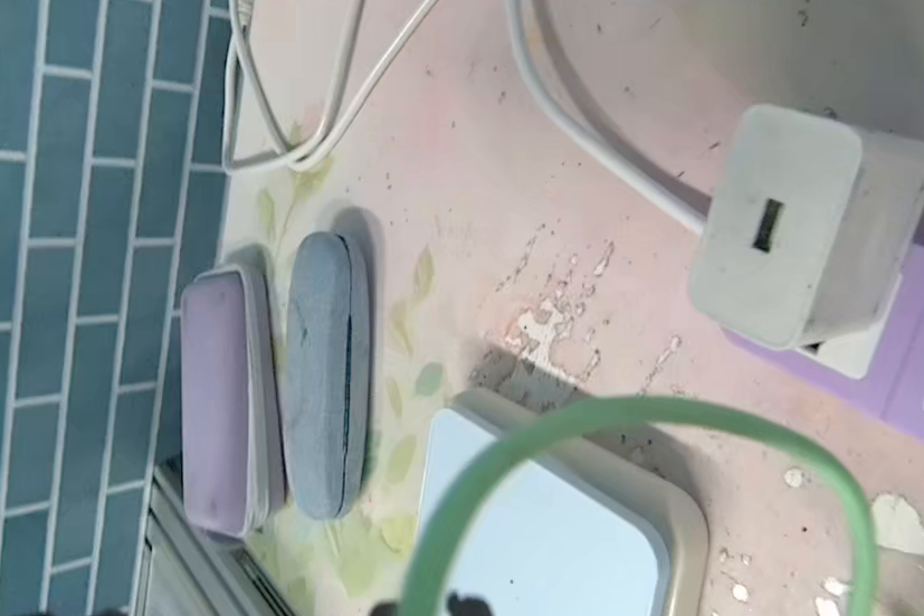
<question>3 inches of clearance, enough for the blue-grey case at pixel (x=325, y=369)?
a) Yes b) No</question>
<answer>a) Yes</answer>
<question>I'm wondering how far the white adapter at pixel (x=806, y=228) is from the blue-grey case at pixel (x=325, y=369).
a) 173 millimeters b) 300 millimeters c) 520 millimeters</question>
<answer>b) 300 millimeters</answer>
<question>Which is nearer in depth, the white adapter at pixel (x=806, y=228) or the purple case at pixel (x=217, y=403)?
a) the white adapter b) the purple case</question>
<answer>a) the white adapter</answer>
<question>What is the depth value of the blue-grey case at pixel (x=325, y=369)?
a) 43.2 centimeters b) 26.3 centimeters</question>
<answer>a) 43.2 centimeters</answer>
